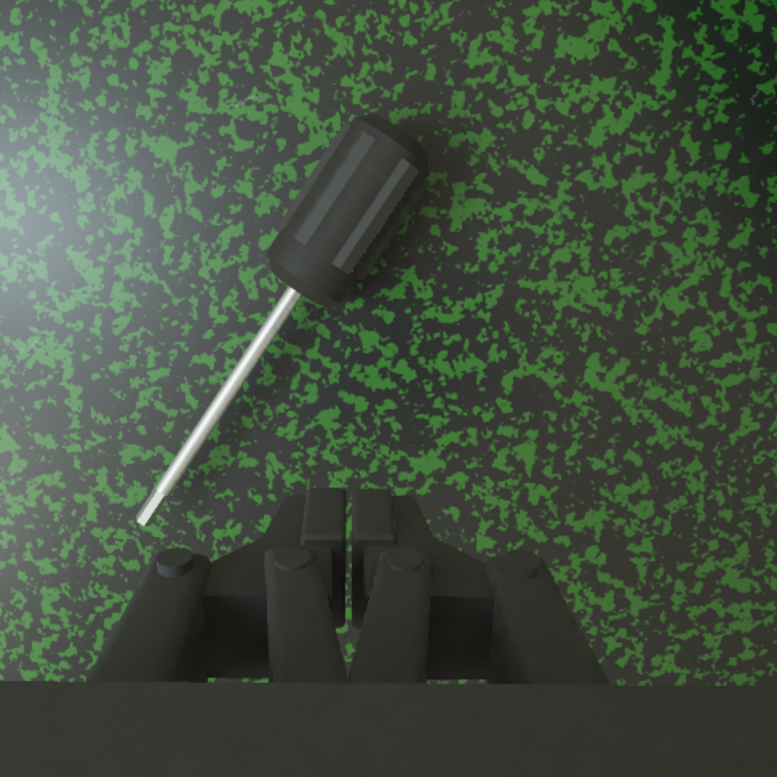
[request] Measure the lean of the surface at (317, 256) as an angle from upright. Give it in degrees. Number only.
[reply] 86
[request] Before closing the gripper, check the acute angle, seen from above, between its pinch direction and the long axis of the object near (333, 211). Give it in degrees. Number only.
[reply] 56
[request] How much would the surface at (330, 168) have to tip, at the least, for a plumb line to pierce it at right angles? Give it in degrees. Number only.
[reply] 53
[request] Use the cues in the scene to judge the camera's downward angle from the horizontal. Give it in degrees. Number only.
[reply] 77
